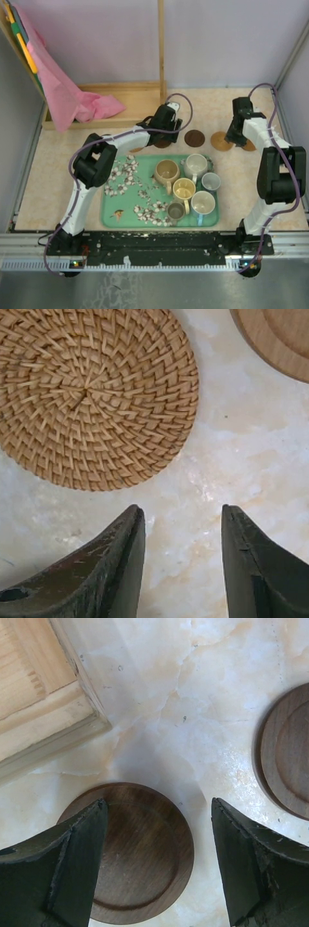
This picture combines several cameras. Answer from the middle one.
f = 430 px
1. How far into the scene is the woven coaster near (83,378), counting from the camera? In centimetres, please.
18.7
2. How far is pixel (46,435) from where the picture was taken? In centimetres, please.
19.9
3. Depth to pixel (0,436), please. In centimetres, please.
20.2
4. How far is pixel (21,534) located from the woven coaster near (83,378)? In centimetres, please.
9.4
